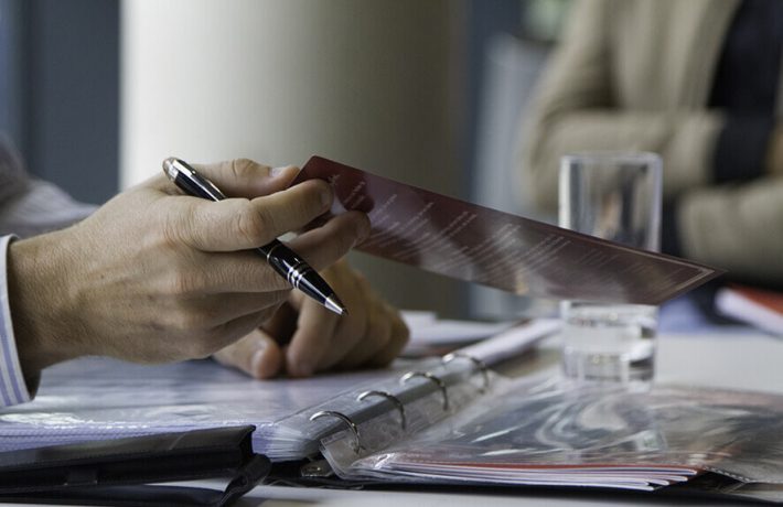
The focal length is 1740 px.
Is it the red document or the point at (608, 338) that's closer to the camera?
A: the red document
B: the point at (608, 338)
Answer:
A
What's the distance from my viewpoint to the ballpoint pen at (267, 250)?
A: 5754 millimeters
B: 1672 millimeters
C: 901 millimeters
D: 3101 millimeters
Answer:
C
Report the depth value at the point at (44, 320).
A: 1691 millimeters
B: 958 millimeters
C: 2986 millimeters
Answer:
B
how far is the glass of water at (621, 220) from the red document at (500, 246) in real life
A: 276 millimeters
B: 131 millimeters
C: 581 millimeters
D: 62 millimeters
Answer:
A
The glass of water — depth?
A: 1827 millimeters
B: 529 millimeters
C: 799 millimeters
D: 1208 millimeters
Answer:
D
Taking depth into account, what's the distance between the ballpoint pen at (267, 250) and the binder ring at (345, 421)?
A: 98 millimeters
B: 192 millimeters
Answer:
A
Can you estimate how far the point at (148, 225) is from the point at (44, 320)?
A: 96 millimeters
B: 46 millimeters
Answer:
A
